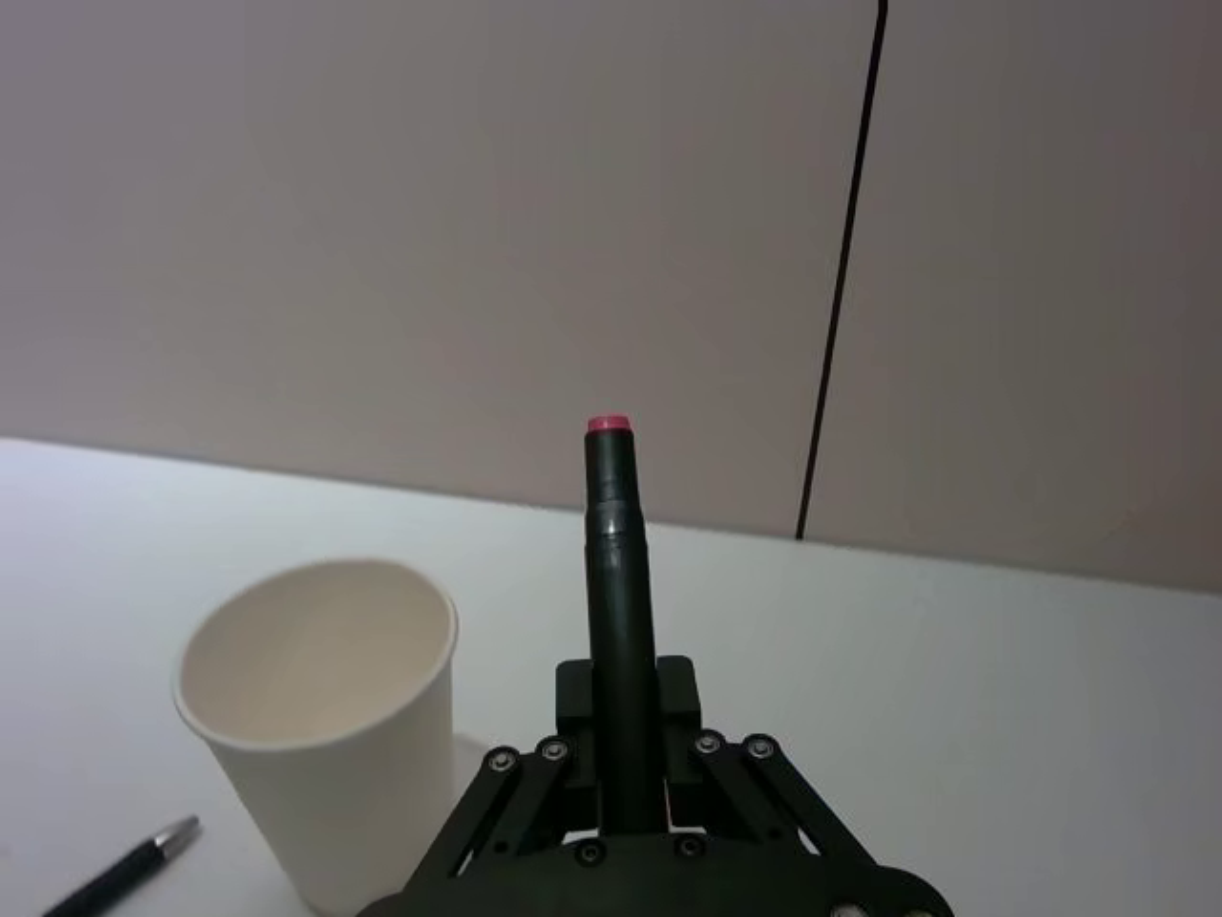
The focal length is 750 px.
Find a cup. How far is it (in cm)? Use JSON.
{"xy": [312, 682], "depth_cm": 29.0}
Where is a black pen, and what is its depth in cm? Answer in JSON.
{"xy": [155, 851], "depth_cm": 29.2}
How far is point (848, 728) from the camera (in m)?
0.362
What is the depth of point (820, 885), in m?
0.105
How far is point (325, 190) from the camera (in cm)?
44.1
